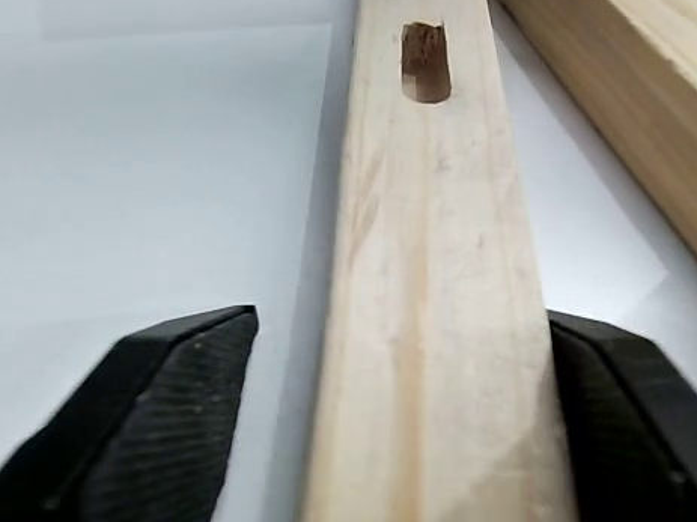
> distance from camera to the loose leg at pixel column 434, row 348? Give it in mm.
about 75 millimeters
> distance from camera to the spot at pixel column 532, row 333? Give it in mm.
about 75 millimeters
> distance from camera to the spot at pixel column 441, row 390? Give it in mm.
about 70 millimeters
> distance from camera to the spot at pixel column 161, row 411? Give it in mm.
about 67 millimeters
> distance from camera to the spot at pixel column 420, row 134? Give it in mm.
about 101 millimeters
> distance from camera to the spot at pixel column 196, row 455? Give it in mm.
about 76 millimeters
